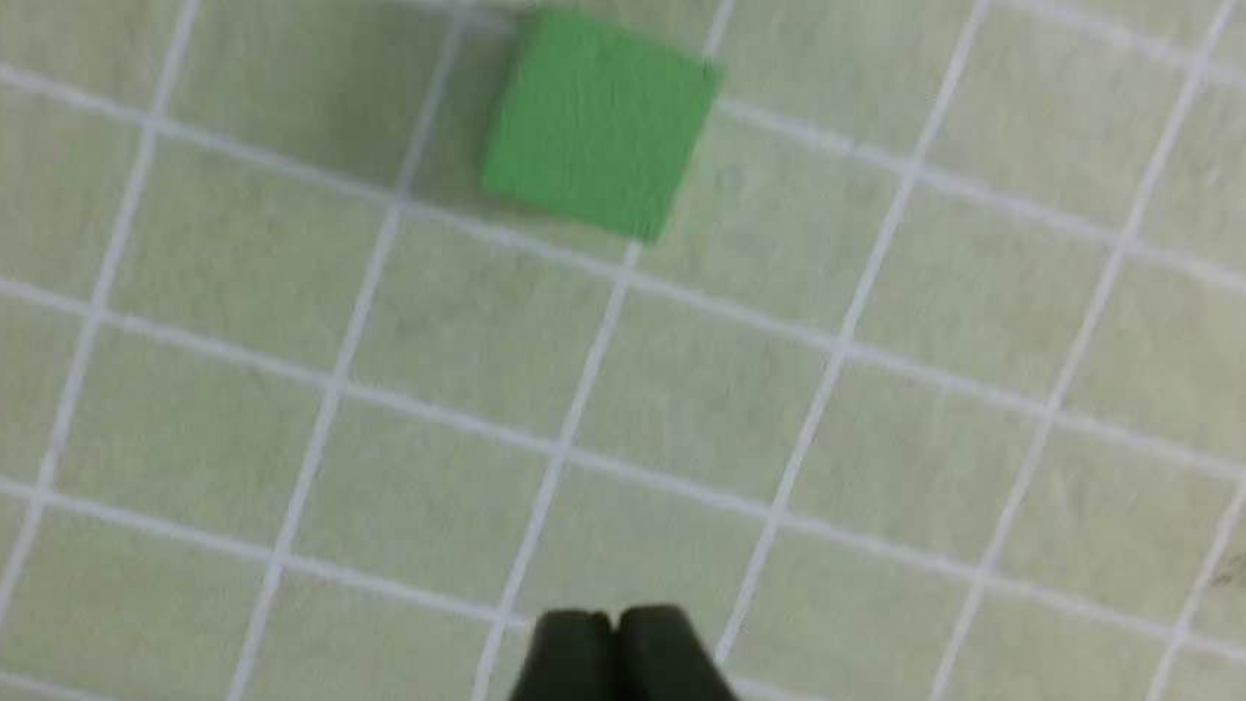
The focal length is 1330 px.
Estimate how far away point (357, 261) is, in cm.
26.2
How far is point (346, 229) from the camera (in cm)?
26.1
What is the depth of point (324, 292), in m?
0.262
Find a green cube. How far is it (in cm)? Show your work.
Pixel: (600, 122)
Endpoints: (504, 90), (688, 160)
Size in the image = sqrt((688 - 504)**2 + (160 - 90)**2) = 197 px
Actual size ~ 3.4 cm
Distance from the camera = focal length * actual size / size in the image = 1330 * 3.4 / 197 = 23.0 cm
